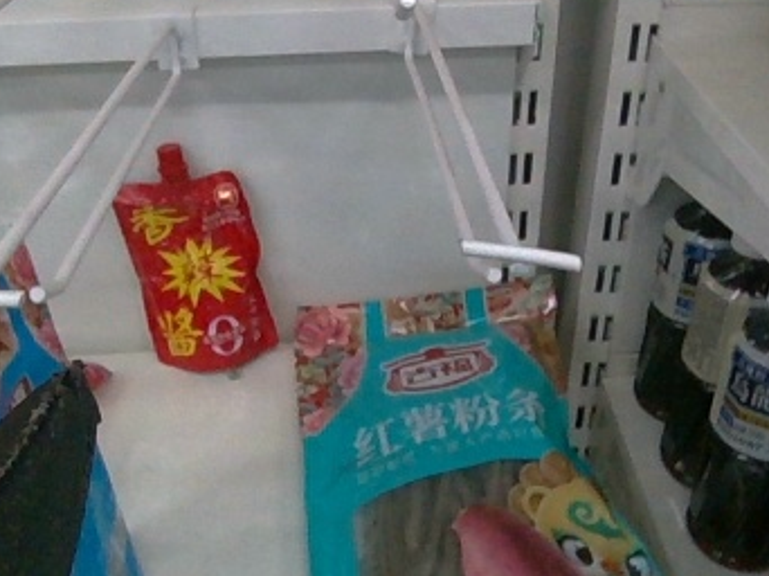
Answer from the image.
Taking the top-left corner as the origin, which would have the maximum y pixel coordinate, the teal noodle packet near (484, 545) or the red pouch?

The teal noodle packet.

In a Cartesian frame with y pointing up over the image, would subtracting the y of the teal noodle packet near (484, 545) from the y of the red pouch give a positive or negative number?

Positive.

Does moving the red pouch to the image centre require decreasing its x-coordinate?

No.

With x increasing toward the image's left edge, which of the teal noodle packet near (484, 545) or the red pouch has the larger x?

The red pouch.

